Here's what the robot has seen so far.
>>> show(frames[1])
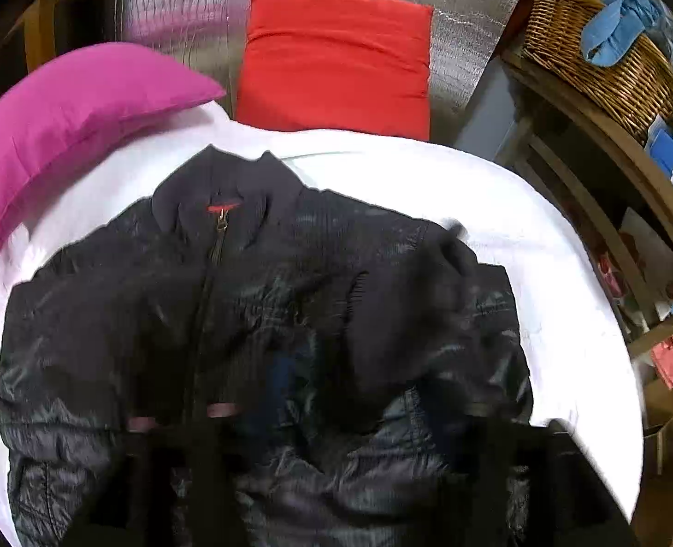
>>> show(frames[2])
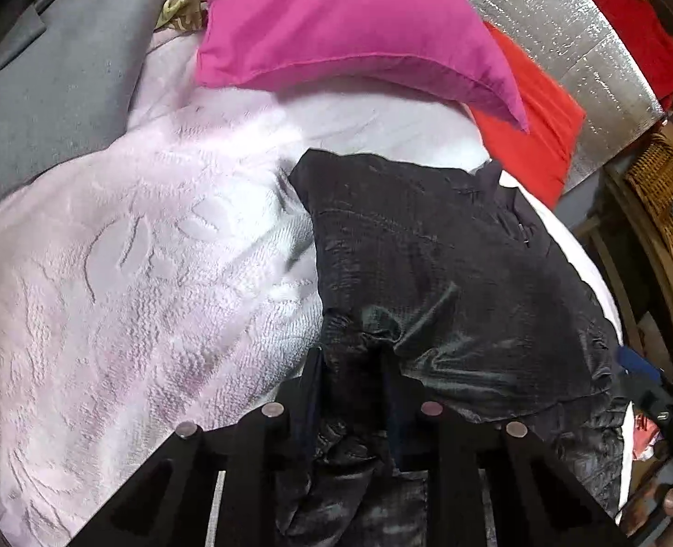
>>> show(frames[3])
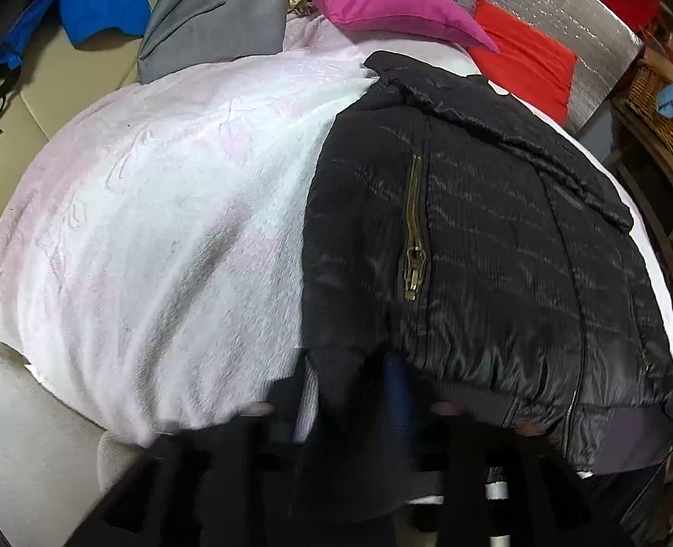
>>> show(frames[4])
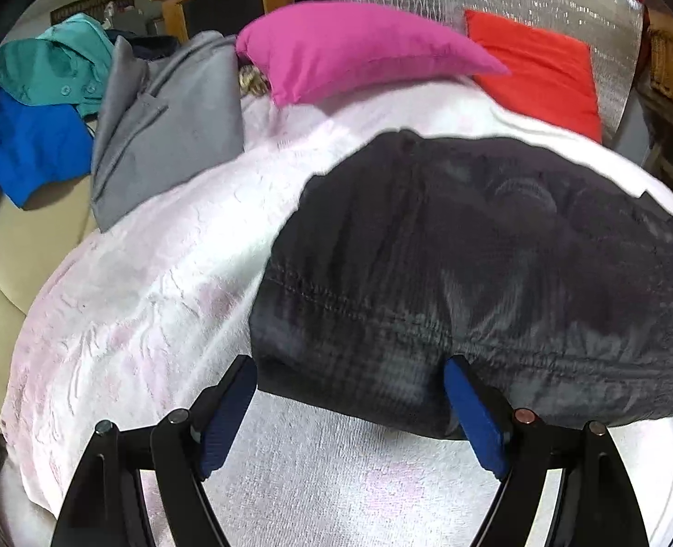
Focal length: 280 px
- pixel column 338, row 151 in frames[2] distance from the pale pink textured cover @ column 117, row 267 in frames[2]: 8 inches
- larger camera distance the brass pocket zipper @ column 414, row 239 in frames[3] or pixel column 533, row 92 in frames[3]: pixel column 533, row 92 in frames[3]
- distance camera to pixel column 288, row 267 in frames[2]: 7 inches
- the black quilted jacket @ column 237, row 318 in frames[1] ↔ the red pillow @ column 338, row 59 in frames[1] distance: 22 inches
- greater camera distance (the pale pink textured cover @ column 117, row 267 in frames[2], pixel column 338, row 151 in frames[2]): pixel column 338, row 151 in frames[2]
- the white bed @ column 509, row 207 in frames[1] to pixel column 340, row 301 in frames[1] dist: 14 inches
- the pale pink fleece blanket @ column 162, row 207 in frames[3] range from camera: 7 inches
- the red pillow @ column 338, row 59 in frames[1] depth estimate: 19 inches
